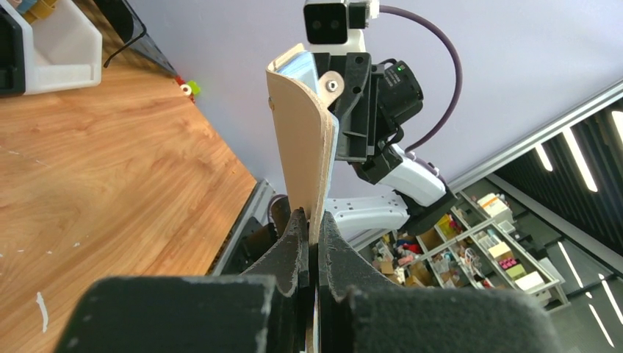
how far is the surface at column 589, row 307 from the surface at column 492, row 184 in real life 84.2 inches.
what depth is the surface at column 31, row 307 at 10.0 inches.
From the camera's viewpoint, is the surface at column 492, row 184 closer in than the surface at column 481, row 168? No.
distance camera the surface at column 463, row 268 176.9 inches.
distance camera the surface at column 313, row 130 4.6 inches.
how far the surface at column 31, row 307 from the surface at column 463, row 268 195.5 inches.
